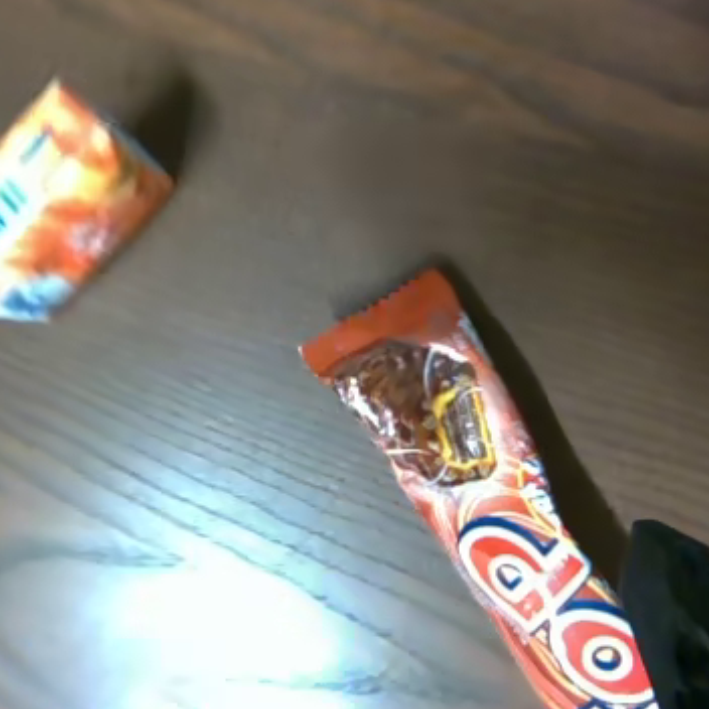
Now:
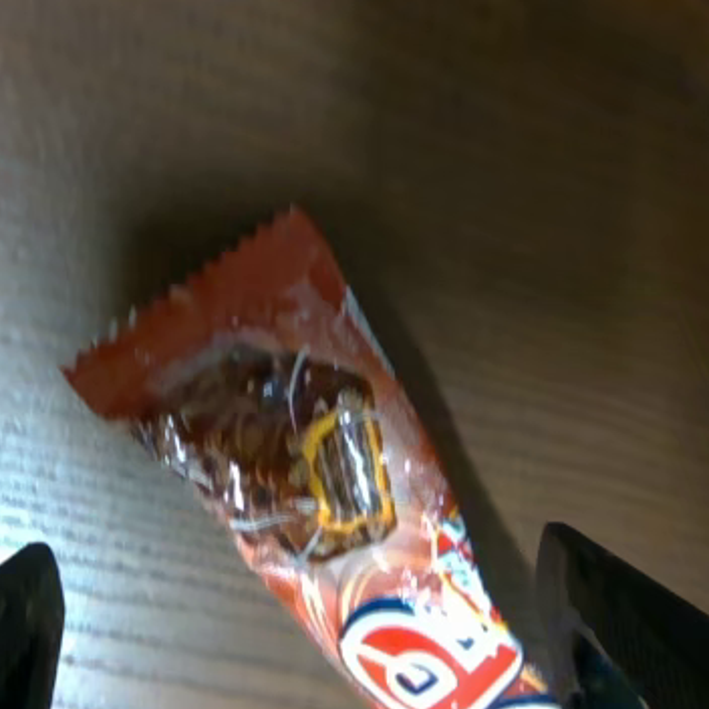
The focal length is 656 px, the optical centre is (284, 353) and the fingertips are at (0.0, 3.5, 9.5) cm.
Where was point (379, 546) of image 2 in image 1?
[486, 481]
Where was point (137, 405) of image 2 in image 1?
[336, 371]
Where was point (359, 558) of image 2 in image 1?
[472, 488]
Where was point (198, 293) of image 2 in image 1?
[373, 315]
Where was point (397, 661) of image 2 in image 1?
[496, 561]
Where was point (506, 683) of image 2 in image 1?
[575, 587]
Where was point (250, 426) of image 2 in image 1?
[399, 388]
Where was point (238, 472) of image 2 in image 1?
[391, 414]
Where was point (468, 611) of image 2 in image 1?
[546, 528]
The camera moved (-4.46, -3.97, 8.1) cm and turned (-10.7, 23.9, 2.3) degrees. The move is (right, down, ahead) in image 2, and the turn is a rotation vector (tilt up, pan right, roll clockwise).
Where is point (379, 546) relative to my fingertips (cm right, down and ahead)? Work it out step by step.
In image 1: (486, 481)
Lens distortion: small
Without the rotation = (486, 481) rotated by (10.7, -23.9, -2.3) degrees = (206, 350)
Parallax in y = 350 − 546 = -196 px
Pixels from centre = 350 − 353 = -3 px
Depth = (focal length × move down − pixels from centre × move ahead) ÷ parallax = (656 × (-3.97) − (-3) × 8.1) ÷ (-196) = (-2604.32 − (-24.3)) ÷ (-196) = -2580.02 ÷ (-196) = 13.2 cm
Right of the camera = (x − centre x) × depth ÷ focal length = (379 − 284) × 13.2 ÷ 656 = 1.9 cm
Down from the camera = (y − centre y) × depth ÷ focal length = (546 − 353) × 13.2 ÷ 656 = 3.9 cm
Offset = (right, down, depth) − fingertips = (1.9, 3.9, 13.2) − (0.0, 3.5, 9.5) = (1.9, 0.4, 3.7) cm
Between the fingers? no
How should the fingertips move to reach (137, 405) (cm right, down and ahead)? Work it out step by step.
In image 1: (336, 371)
Lens distortion: small
Without the rotation = (336, 371) rotated by (10.7, -23.9, -2.3) degrees = (50, 247)
Parallax in y = 247 − 405 = -158 px
Pixels from centre = 247 − 353 = -106 px
Depth = (focal length × move down − pixels from centre × move ahead) ÷ parallax = (656 × (-3.97) − (-106) × 8.1) ÷ (-158) = (-2604.32 − (-858.6)) ÷ (-158) = -1745.72 ÷ (-158) = 11.0 cm
Right of the camera = (x − centre x) × depth ÷ focal length = (137 − 284) × 11.0 ÷ 656 = -2.5 cm
Down from the camera = (y − centre y) × depth ÷ focal length = (405 − 353) × 11.0 ÷ 656 = 0.9 cm
Offset = (right, down, depth) − fingertips = (-2.5, 0.9, 11.0) − (0.0, 3.5, 9.5) = (-2.5, -2.6, 1.5) cm
Between the fingers? no
